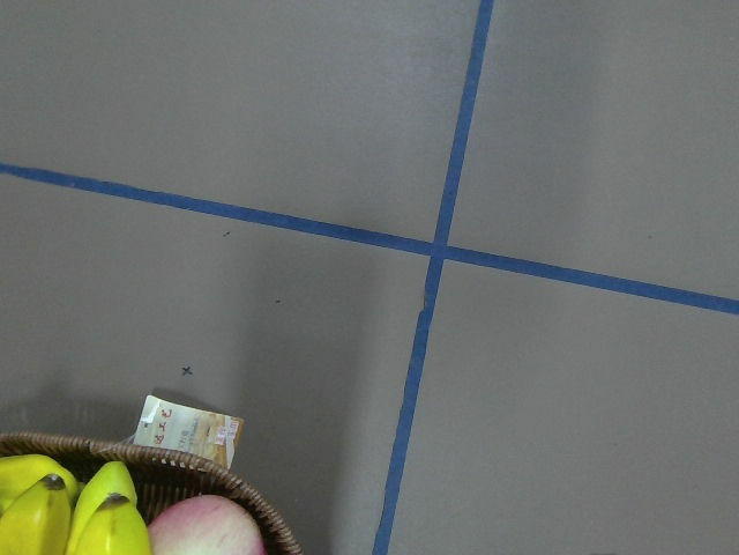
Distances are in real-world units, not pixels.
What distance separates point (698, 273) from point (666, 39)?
0.575 feet

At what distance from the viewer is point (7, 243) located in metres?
0.416

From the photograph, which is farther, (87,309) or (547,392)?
(87,309)

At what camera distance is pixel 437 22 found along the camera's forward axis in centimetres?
40.9

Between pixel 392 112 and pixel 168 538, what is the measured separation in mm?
324

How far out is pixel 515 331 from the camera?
38.6 centimetres

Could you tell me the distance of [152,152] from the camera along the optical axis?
1.362 ft

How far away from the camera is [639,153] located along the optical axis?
0.391 m

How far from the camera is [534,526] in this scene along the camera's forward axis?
1.224 ft

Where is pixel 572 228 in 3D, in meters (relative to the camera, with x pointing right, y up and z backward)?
(0.147, 0.035, -0.389)

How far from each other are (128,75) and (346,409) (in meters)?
0.311

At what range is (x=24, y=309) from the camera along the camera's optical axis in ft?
1.348

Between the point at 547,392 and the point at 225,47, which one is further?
the point at 225,47

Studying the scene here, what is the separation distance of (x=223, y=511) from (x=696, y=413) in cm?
32.7

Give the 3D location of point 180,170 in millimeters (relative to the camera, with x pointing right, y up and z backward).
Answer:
(-147, 81, -412)

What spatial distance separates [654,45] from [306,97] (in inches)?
10.36

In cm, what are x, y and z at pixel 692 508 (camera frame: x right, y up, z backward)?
(22.2, -16.1, -36.7)

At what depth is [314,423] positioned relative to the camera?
38.9 cm

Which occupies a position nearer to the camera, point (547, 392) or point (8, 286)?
point (547, 392)

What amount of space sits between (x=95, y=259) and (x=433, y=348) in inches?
10.50

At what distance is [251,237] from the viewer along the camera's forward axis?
0.404 m
